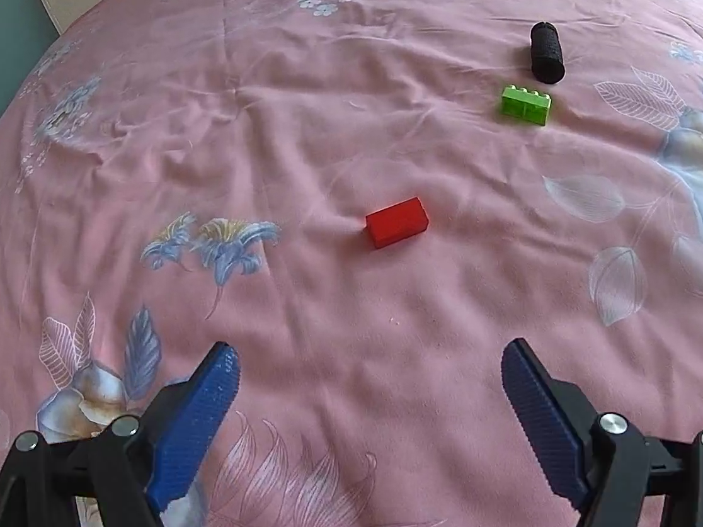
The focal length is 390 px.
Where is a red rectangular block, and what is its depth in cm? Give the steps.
Pixel: (396, 223)
Opposite edges: (367, 234), (425, 212)
Span in pixels = √((425 - 367)² + (234 - 212)²) = 62 px
Physical span ≈ 4.3 cm
Distance = focal length × physical span / span in pixels = 390 × 4.3 / 62 = 27.0 cm
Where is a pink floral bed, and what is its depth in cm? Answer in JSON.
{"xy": [305, 110], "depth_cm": 36.7}
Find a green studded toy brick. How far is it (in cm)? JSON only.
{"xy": [524, 105], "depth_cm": 30.4}
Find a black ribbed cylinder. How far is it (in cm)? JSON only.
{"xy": [548, 52], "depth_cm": 31.3}
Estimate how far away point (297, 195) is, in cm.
30.7
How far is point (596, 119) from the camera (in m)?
0.29
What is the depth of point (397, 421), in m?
0.21
